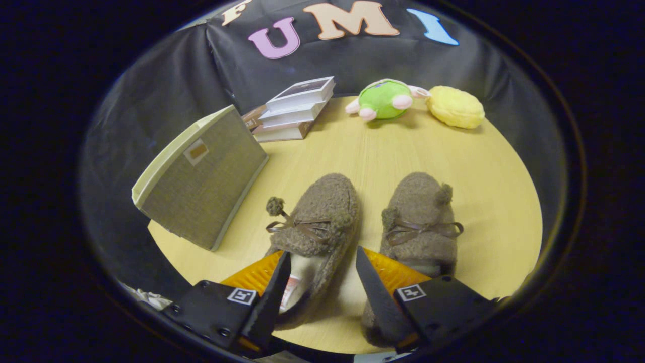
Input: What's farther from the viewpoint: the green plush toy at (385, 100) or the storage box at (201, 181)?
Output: The green plush toy is further.
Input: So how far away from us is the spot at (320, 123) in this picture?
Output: Close to 435mm.
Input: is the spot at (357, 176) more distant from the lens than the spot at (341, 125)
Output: No
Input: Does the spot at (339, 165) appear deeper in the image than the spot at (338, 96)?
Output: No
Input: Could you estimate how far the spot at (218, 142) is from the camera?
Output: Looks like 242mm.
